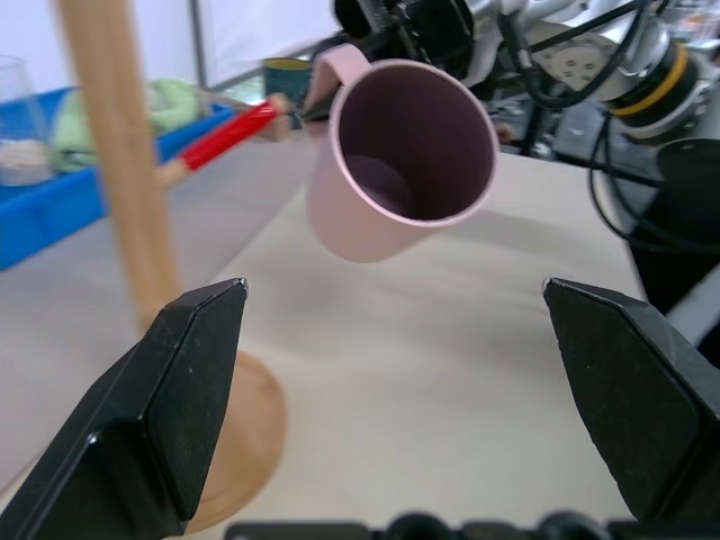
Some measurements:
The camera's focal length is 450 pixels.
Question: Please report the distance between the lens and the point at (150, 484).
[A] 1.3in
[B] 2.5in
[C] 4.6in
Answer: [B] 2.5in

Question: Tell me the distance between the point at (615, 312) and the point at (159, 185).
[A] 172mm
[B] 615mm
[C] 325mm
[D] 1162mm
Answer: [A] 172mm

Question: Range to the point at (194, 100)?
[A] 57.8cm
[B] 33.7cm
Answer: [A] 57.8cm

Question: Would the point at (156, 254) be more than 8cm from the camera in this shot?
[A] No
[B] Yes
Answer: [B] Yes

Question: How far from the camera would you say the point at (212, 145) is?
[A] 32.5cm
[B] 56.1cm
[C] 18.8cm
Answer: [C] 18.8cm

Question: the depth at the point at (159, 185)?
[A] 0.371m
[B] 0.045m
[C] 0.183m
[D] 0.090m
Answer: [C] 0.183m

